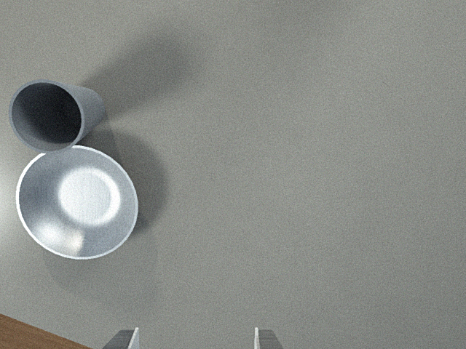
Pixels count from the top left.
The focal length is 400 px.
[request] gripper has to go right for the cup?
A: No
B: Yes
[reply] A: No
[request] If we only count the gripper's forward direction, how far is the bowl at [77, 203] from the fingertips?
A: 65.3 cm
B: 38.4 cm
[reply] B: 38.4 cm
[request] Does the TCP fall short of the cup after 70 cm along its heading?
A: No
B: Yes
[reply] A: No
